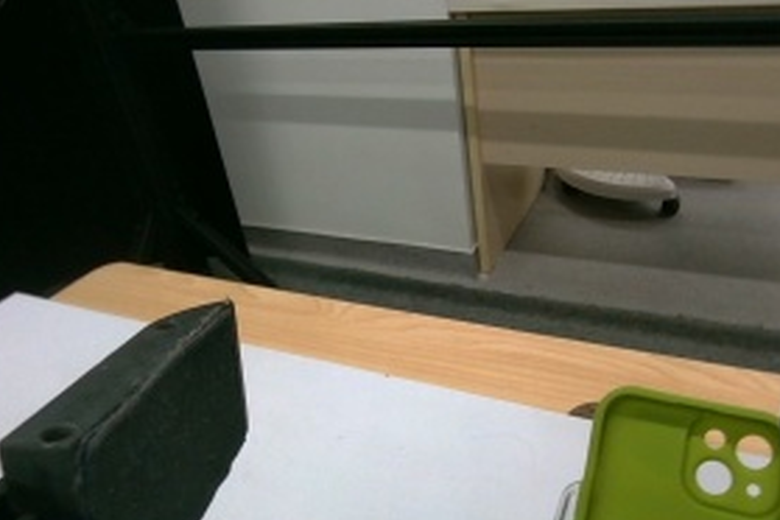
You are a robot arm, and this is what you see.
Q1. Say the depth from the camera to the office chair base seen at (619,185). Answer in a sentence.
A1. In this image, the depth of the office chair base seen at (619,185) is roughly 1826 mm.

